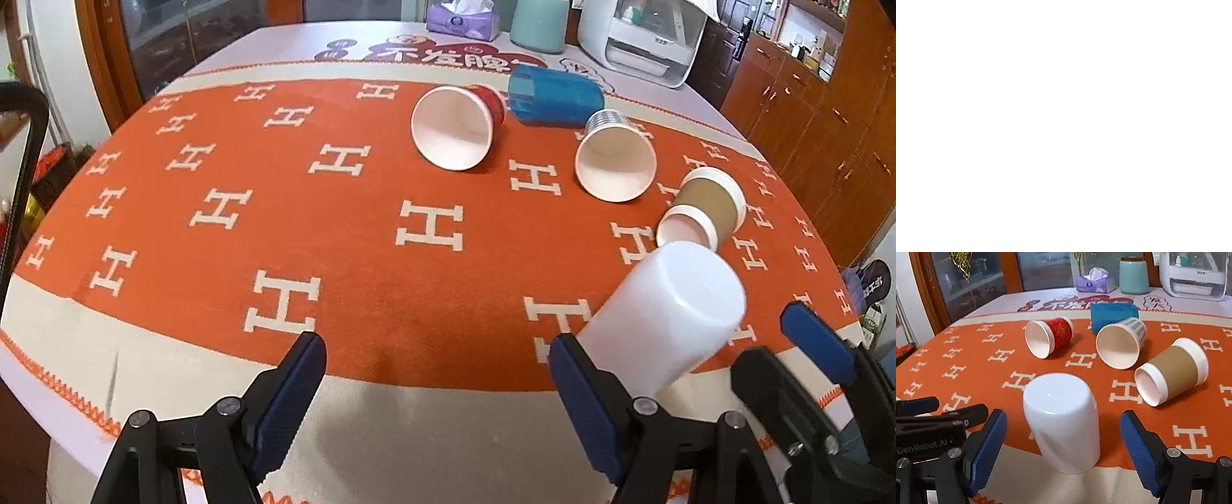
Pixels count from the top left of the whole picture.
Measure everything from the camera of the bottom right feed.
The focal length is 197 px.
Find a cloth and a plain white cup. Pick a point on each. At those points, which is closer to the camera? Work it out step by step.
Cloth: pixel (991, 356), depth ≈ 41.6 cm
Plain white cup: pixel (1063, 424), depth ≈ 13.8 cm
Depths: 13.8 < 41.6
Answer: plain white cup
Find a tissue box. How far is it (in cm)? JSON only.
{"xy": [1095, 282], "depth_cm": 70.6}
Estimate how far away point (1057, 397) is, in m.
0.148
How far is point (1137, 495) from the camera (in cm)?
14.7
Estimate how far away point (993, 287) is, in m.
1.081
